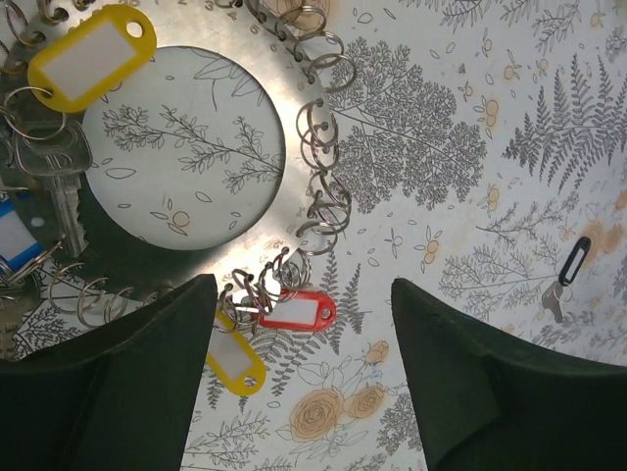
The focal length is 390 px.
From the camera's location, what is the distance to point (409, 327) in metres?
0.13

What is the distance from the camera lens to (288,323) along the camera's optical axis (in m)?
0.22

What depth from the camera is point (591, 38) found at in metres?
0.27

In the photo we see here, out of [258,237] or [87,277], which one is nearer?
[87,277]

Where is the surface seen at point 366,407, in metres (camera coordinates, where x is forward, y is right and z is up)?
(0.273, 0.044, -0.120)

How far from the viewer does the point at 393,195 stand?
0.748 ft

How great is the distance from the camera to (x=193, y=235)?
0.18 metres

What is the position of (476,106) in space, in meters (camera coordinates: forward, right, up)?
(0.238, 0.106, 0.082)

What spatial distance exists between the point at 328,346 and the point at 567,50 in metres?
0.26

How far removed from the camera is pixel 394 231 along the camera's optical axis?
236mm

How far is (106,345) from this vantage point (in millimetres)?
81

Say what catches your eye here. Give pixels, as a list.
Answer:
- keyring (226, 29)

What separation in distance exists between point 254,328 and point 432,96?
0.542 ft

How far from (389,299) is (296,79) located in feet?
0.48

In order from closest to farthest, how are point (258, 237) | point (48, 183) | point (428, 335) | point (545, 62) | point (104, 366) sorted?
point (104, 366)
point (428, 335)
point (48, 183)
point (258, 237)
point (545, 62)

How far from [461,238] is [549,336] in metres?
0.18

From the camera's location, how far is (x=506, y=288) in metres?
0.31

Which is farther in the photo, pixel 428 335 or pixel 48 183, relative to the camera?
pixel 48 183
